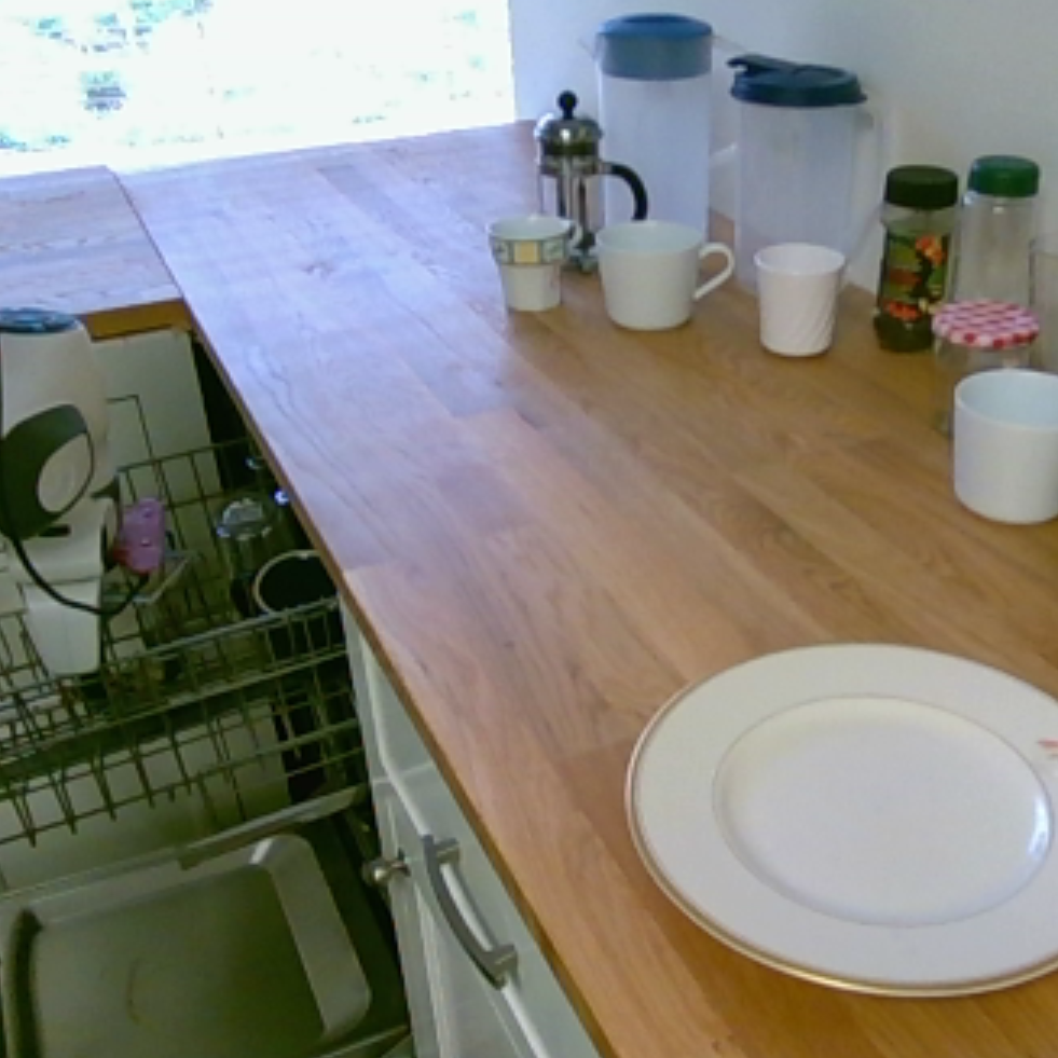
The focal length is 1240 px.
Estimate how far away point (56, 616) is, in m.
0.93
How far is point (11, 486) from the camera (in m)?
0.82
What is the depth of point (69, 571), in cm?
91.8
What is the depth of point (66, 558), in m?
0.91
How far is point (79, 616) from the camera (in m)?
0.93
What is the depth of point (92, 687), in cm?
107.1
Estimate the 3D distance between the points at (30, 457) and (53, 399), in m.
0.06
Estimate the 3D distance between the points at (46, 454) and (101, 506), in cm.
12.1
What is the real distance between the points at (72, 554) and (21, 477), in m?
0.11
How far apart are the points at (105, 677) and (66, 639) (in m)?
0.14
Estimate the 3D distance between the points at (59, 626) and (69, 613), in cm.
1.3
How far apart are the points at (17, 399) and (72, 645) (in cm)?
19.9
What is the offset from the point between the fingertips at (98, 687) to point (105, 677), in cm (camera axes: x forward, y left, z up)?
-1.6, -1.3, 1.0
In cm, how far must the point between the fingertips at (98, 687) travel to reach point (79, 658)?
14.8
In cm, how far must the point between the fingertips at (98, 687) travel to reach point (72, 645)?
15.7
